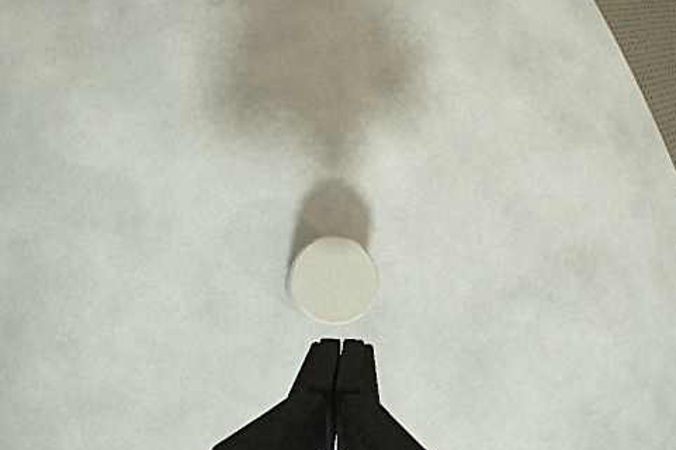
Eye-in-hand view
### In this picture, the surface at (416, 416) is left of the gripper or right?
Right.

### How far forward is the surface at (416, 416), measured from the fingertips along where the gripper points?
Approximately 0.090 m.

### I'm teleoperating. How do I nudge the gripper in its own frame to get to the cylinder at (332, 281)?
Left: 0.009 m, up: 0.002 m and forward: 0.071 m.

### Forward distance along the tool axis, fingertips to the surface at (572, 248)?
Approximately 0.149 m.

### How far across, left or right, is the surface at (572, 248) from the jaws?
Right: 0.124 m.

